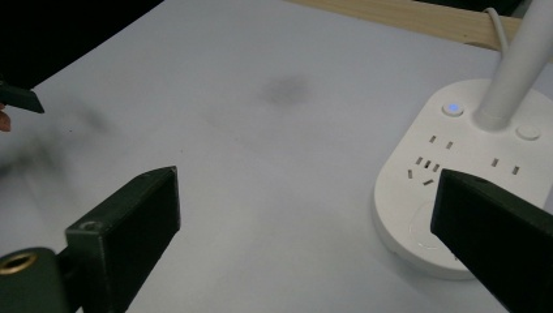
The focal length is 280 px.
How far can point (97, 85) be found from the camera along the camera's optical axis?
455 mm

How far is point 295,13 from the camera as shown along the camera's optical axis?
0.432 metres

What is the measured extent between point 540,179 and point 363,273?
136mm

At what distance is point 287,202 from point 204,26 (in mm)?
368

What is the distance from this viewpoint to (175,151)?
330 mm

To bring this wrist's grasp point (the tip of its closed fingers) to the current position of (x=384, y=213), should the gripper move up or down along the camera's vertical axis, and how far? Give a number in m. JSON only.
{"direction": "down", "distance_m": 0.034}

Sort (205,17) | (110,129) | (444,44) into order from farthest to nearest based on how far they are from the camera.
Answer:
(205,17)
(110,129)
(444,44)

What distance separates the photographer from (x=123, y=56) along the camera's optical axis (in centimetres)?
48.8

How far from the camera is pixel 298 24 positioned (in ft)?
1.359

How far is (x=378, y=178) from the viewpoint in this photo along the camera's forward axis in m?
0.219

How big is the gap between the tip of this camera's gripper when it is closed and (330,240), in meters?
0.137

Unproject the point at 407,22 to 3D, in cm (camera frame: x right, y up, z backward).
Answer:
(18.3, 18.6, -39.3)

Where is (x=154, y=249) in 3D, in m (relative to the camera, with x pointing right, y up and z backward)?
(-0.033, -0.025, -0.076)

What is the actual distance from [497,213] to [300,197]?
193mm

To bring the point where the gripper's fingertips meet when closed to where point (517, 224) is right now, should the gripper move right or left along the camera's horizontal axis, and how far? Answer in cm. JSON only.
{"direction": "right", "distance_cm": 4.7}

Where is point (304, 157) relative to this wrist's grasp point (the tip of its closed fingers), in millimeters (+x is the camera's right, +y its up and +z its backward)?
(19, 6, -170)

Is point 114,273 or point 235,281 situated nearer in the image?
point 114,273

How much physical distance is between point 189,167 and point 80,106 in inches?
10.05

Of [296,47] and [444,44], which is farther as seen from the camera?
[296,47]

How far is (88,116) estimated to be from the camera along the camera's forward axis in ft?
1.356

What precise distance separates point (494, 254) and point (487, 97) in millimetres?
179

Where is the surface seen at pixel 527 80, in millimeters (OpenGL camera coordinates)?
(159, 48, -178)

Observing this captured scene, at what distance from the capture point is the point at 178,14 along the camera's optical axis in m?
0.530

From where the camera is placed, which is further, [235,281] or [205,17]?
[205,17]

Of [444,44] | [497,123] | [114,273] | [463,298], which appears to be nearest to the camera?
[114,273]

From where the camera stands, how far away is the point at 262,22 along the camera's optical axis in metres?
0.440

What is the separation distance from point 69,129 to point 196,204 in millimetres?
263
